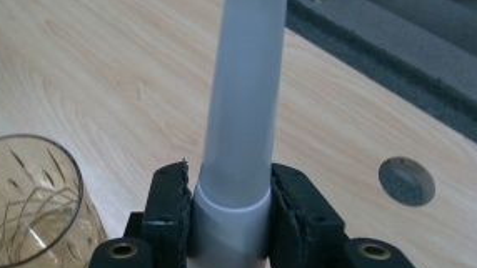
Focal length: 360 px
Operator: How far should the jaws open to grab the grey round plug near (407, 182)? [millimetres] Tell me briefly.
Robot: About 49 mm.
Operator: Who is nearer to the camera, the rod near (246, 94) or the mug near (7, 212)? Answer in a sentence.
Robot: The closer one is the rod.
